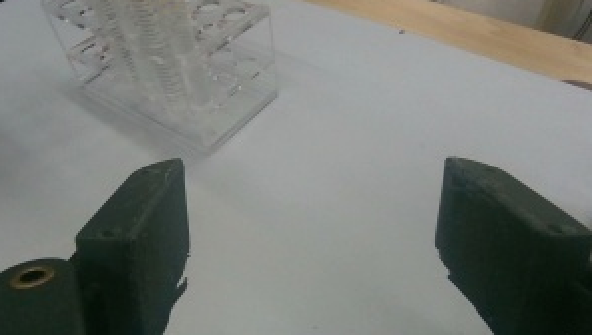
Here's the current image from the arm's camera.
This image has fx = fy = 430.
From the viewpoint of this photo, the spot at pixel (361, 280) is 9.2 inches away.
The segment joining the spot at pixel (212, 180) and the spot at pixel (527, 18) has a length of 71.5 inches.
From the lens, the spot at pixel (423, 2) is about 18.6 inches away.
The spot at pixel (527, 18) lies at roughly 67.9 inches from the camera.
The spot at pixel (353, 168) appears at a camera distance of 11.4 inches.
